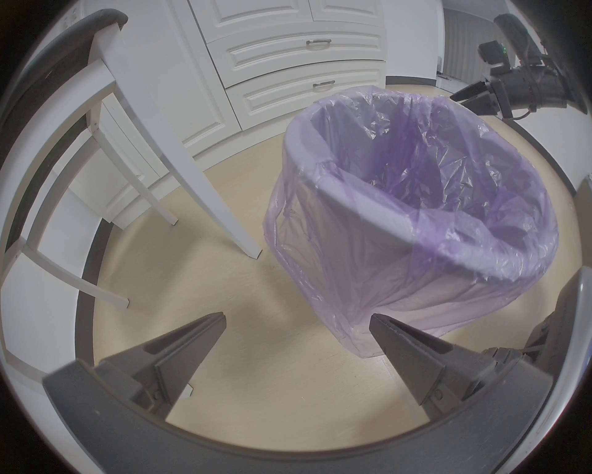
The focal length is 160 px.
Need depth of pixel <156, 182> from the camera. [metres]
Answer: 0.540 m
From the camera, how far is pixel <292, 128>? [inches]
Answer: 4.1 in
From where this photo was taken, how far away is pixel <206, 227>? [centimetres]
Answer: 42.5 cm
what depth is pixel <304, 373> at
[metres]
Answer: 0.208 m
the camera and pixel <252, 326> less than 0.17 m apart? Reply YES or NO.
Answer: NO
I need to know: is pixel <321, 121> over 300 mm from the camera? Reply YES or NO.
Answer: NO
